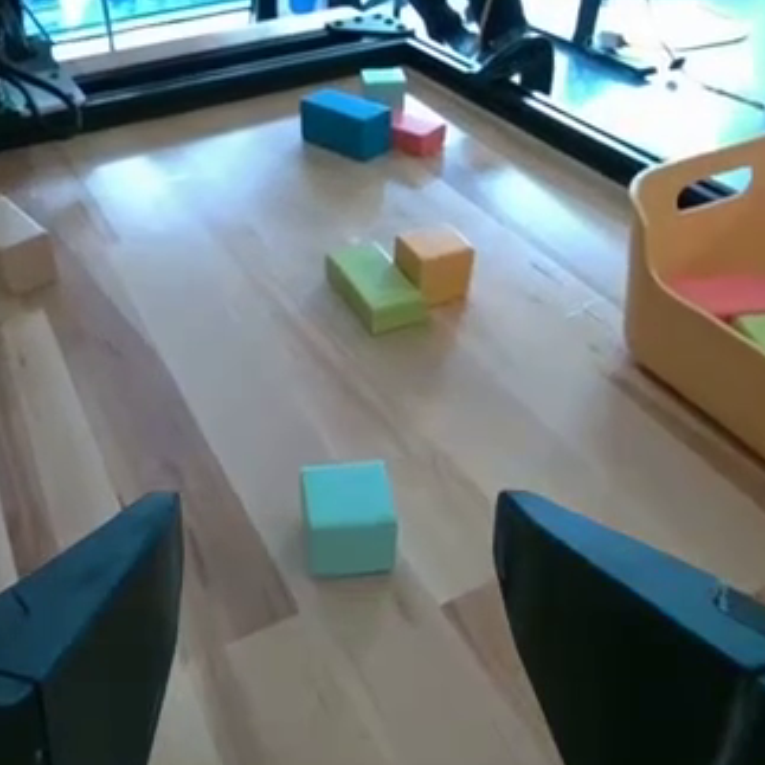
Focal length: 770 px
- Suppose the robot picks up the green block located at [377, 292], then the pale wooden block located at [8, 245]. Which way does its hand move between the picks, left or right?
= left
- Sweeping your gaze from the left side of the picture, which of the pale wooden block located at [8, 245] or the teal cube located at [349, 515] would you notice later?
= the teal cube
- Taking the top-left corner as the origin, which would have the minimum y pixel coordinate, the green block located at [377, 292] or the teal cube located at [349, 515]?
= the green block
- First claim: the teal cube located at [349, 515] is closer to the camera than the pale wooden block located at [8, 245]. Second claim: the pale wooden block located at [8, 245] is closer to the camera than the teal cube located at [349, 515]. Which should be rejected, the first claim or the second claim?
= the second claim
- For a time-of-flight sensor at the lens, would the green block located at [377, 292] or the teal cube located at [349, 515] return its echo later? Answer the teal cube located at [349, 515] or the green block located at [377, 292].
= the green block
